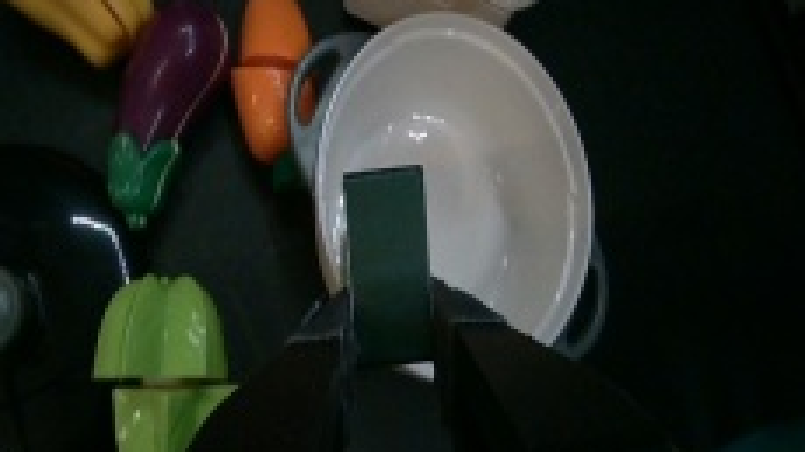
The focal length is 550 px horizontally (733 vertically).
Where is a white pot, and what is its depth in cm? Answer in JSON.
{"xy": [477, 134], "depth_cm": 24.7}
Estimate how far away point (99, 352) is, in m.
0.208
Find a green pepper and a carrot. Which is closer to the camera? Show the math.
Green pepper: at (162, 380), depth ≈ 20.1 cm
Carrot: at (267, 68), depth ≈ 24.4 cm
Comparison: 20.1 < 24.4
Closer to the camera: green pepper
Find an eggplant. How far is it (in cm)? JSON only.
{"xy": [169, 99], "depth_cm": 22.9}
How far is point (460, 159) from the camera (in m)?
0.254
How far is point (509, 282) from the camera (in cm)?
24.1
